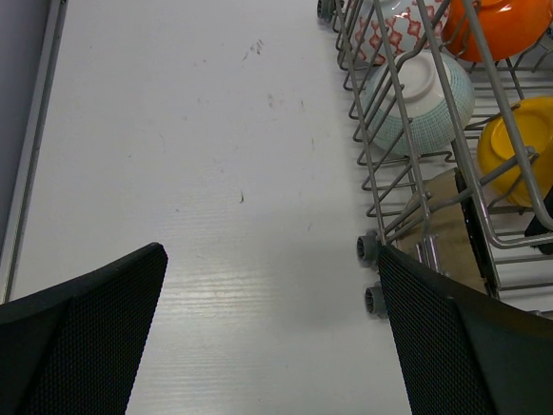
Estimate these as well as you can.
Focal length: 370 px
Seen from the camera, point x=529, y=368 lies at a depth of 57 mm.
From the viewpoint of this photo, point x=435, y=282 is 102 mm away.
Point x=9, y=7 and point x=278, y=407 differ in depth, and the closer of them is point x=278, y=407.
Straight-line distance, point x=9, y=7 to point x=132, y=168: 260 mm.
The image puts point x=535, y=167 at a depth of 325 mm.
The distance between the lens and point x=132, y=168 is 414 mm.
